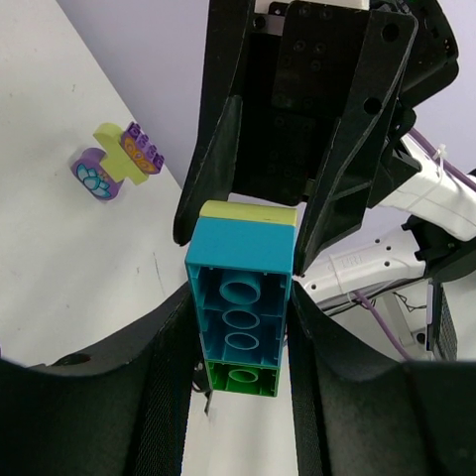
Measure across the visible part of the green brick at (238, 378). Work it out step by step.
Physical size ≈ 2.9 cm
Endpoints: (209, 376), (278, 382)
Size in pixels = √((278 - 209)² + (382 - 376)²) = 69 px
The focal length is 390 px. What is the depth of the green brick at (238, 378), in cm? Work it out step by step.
Distance = focal length · physical size / size in pixels = 390 · 2.9 / 69 = 16.4 cm
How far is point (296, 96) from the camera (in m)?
0.18
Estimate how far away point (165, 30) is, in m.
0.64
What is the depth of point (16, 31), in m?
0.49
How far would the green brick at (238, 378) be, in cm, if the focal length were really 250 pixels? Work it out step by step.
Distance = focal length · physical size / size in pixels = 250 · 2.9 / 69 = 10.5 cm
